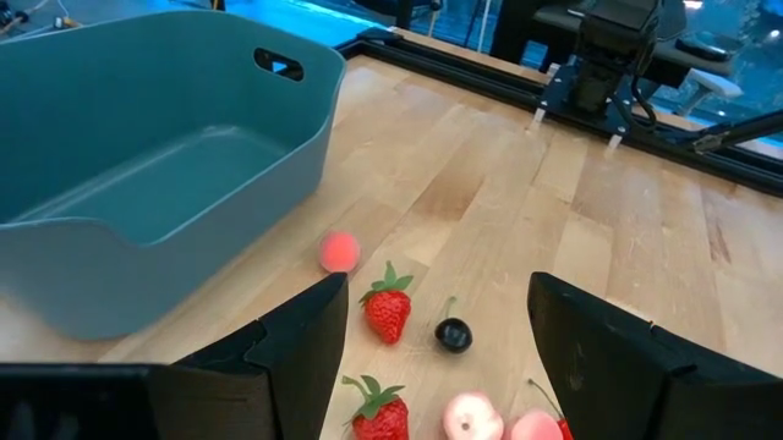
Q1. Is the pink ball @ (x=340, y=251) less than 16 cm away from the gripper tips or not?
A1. no

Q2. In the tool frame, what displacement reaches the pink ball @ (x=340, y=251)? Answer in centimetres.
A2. Measured from the fingertips in gripper coordinates, the pink ball @ (x=340, y=251) lies 5.2 cm to the left, 6.8 cm down and 18.2 cm forward.

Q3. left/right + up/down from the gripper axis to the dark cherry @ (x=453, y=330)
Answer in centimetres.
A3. You'd move 2.9 cm to the right and 10.3 cm down.

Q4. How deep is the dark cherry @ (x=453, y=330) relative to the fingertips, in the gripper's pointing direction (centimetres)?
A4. Looks like 13.0 cm.

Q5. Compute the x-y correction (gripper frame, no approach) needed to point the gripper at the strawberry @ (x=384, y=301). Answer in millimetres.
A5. The in-plane displacement from the gripper axis to the strawberry @ (x=384, y=301) amounts to 18 mm to the left and 85 mm down.

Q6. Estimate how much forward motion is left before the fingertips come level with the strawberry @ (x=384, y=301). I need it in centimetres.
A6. The strawberry @ (x=384, y=301) is 13.8 cm ahead.

